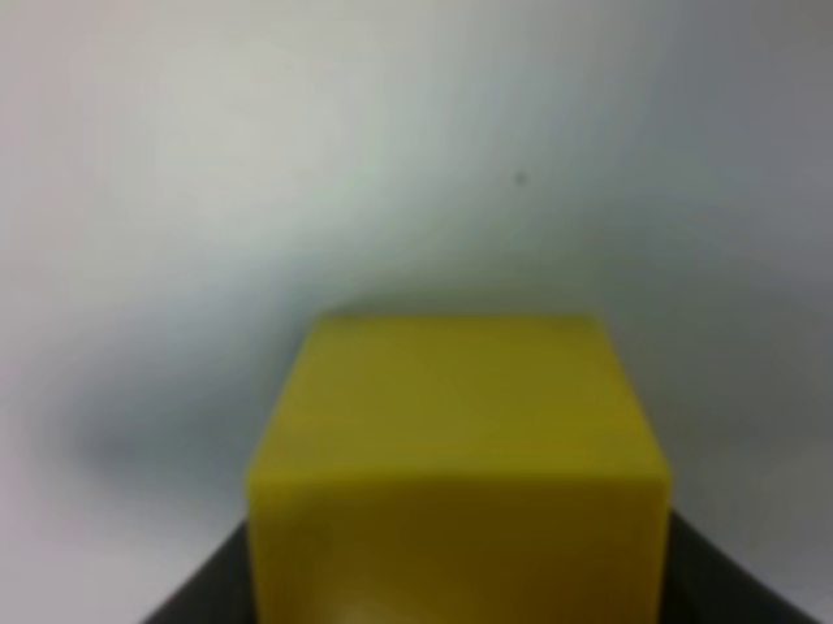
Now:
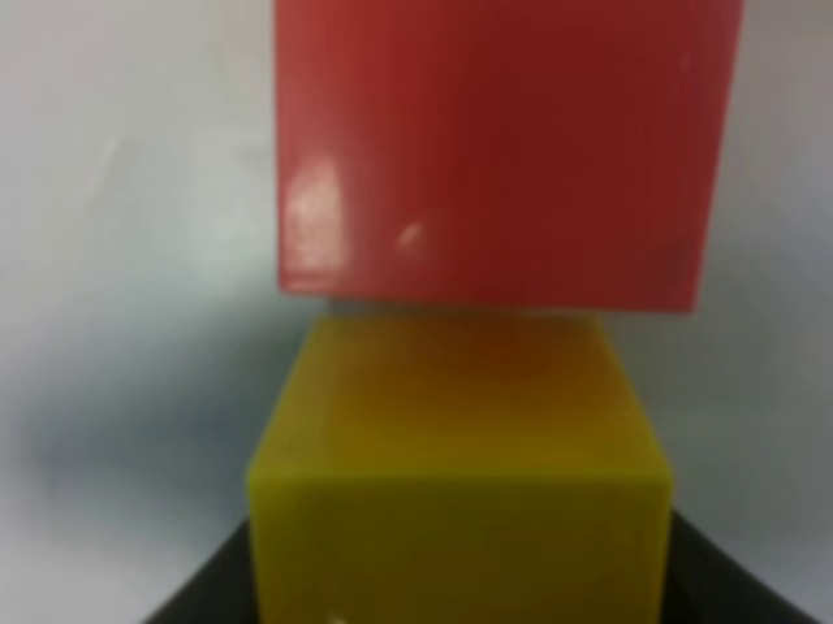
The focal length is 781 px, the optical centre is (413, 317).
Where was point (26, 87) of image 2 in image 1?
out of view
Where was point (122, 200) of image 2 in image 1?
out of view
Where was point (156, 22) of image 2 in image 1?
out of view
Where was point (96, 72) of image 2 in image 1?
out of view
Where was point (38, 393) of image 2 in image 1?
out of view
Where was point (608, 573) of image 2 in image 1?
moved
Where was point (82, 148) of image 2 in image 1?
out of view
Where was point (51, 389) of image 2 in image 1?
out of view
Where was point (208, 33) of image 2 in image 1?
out of view
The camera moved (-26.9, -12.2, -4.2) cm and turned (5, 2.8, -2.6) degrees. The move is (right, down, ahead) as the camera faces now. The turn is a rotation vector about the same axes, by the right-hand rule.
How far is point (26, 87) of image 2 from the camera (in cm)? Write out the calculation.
Match in image 1: out of view, so can't triangulate
Depth by eye ≈ 11.5 cm
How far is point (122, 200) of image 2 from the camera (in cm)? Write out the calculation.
Match in image 1: out of view, so can't triangulate
Depth by eye ≈ 11.8 cm
